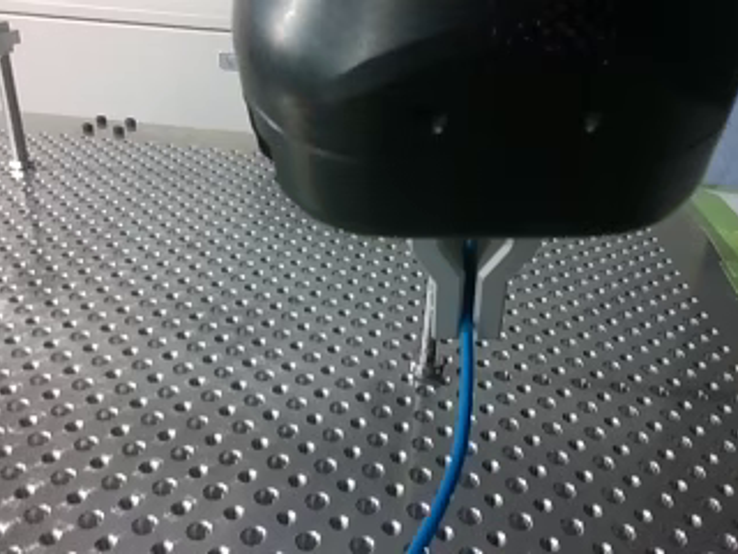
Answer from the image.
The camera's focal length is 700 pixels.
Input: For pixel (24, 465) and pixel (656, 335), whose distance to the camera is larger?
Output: Pixel (656, 335).
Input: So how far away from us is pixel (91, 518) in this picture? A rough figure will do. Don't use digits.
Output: Twenty-seven centimetres.
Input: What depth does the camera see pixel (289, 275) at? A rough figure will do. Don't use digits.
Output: Forty-six centimetres.
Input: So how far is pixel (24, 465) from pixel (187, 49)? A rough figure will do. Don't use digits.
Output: One hundred two centimetres.
